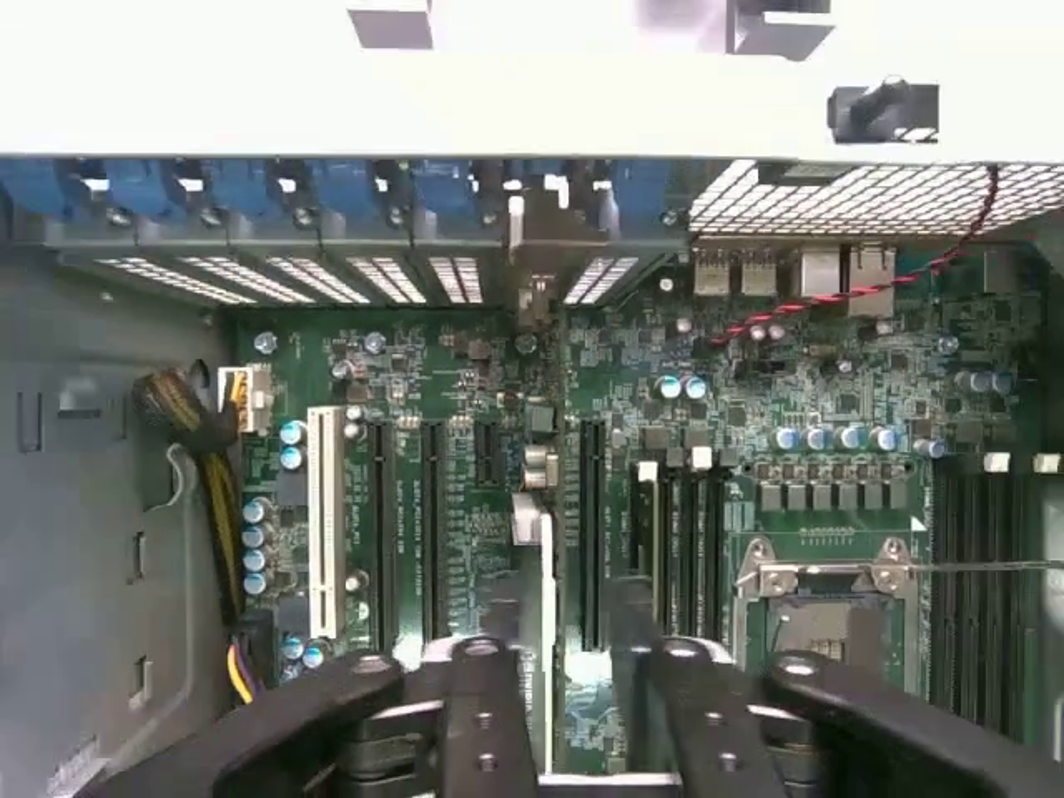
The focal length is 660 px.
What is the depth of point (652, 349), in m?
0.26
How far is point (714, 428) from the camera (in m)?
0.26
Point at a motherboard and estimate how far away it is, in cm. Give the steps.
Location: (752, 472)
Opposite edges: (244, 527), (941, 506)
Apparent span = sqrt((941 - 244)^2 + (527 - 506)^2) = 697 px
Real span ≈ 27.5 cm
Distance from the camera = focal length * real span / apparent span = 660 * 27.5 / 697 = 26.0 cm
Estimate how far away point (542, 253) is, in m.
0.16
